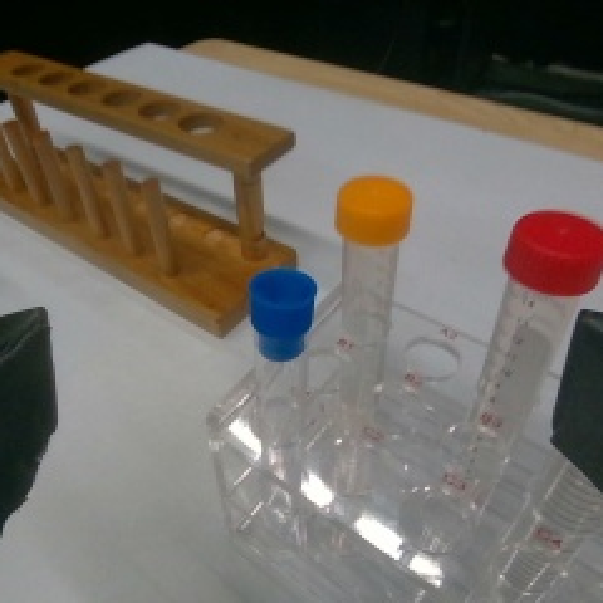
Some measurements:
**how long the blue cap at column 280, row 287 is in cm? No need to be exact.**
2 cm

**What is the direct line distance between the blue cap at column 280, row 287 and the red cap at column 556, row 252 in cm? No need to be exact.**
6 cm

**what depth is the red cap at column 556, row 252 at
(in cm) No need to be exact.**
12 cm

